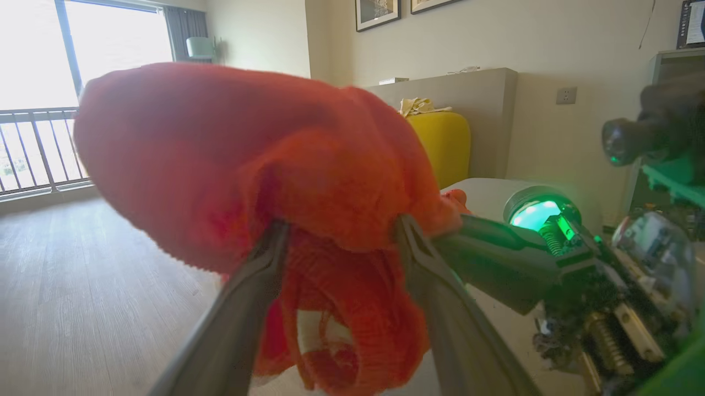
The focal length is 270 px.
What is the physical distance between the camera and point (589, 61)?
1262 mm

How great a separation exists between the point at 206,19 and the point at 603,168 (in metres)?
4.027

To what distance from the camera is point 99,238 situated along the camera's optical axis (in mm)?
1684

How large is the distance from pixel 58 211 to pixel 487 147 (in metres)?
3.440

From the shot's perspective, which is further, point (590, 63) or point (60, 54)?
point (60, 54)

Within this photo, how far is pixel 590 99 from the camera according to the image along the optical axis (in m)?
1.292

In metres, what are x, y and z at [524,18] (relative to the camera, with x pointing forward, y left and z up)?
(1.414, -0.936, 0.929)

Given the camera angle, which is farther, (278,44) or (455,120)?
(278,44)

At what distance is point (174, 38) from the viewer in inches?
117.15

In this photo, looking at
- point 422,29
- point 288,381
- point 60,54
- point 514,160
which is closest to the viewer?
point 288,381

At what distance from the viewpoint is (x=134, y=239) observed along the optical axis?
1658 mm

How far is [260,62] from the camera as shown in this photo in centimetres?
266.9

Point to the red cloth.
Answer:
[248,159]

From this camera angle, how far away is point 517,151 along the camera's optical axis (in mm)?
1564

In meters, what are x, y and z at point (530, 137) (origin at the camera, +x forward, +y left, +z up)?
(1.503, -1.014, 0.296)

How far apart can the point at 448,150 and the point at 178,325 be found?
1326 millimetres

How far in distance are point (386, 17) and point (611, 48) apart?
1390 mm

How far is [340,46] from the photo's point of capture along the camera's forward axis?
2.335 metres
